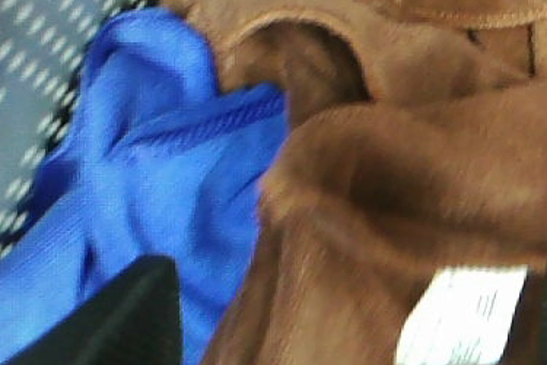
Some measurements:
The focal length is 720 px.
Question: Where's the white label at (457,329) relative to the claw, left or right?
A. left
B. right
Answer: B.

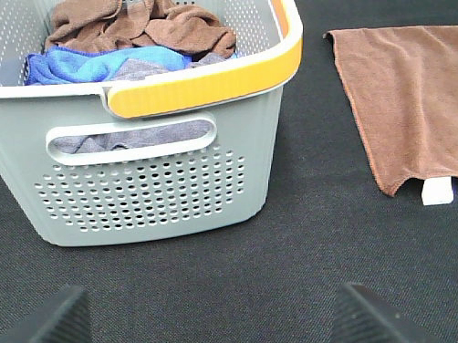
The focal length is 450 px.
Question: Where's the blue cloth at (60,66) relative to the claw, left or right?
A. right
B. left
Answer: B.

